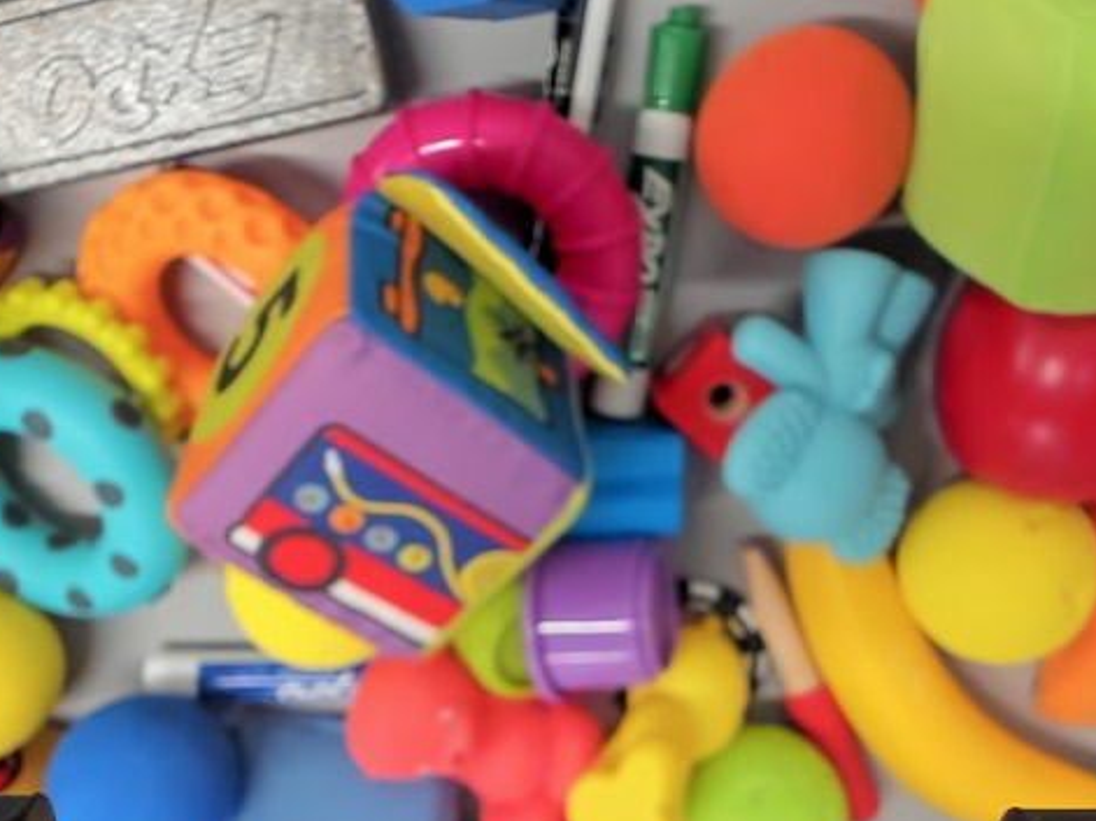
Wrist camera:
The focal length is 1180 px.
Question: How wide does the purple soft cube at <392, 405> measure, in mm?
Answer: 102 millimetres

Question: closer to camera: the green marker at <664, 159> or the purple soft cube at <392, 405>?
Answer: the purple soft cube

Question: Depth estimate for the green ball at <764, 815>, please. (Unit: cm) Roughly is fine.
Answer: 39 centimetres

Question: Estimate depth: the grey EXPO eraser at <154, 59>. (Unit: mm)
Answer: 342 millimetres

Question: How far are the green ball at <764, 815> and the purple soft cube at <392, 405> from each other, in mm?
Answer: 203 millimetres

